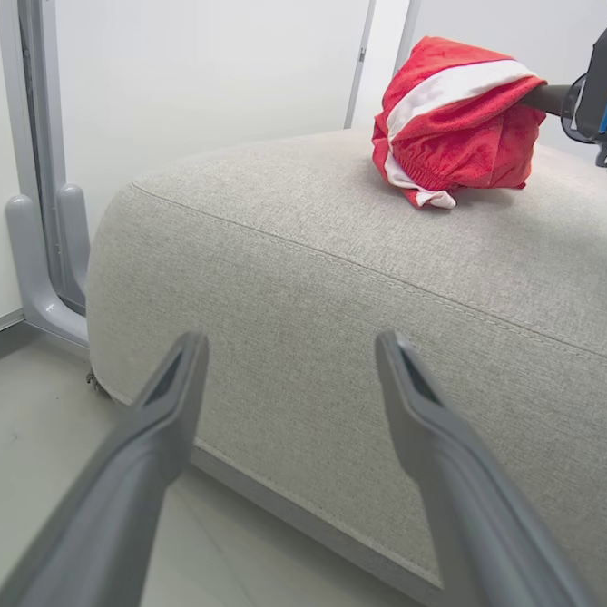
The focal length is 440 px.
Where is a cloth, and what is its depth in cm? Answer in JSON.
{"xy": [455, 132], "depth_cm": 33.8}
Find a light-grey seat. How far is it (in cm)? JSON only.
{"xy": [265, 248], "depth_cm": 32.9}
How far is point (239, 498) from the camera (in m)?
0.509
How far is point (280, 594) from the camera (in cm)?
42.6
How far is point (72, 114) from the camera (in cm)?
58.6
